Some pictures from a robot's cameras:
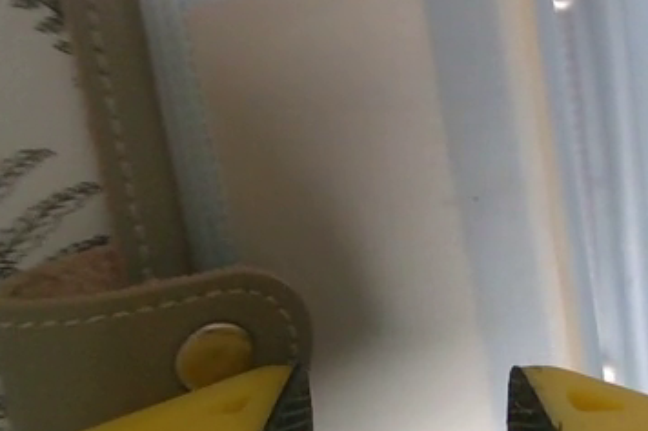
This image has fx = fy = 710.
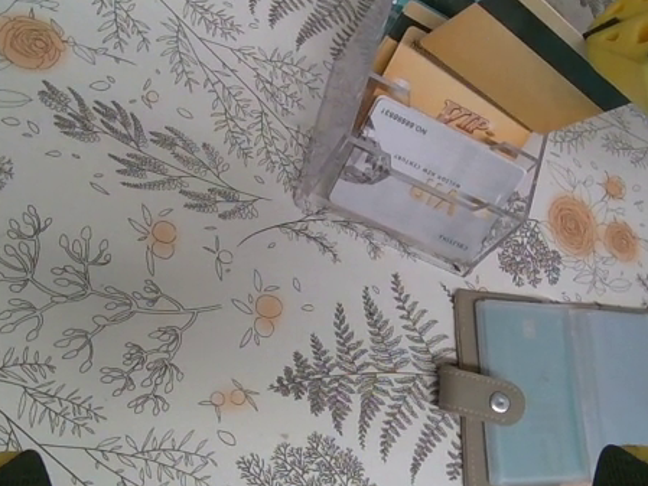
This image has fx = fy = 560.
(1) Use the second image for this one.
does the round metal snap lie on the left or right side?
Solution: Right.
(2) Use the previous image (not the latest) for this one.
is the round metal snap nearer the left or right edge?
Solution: Left.
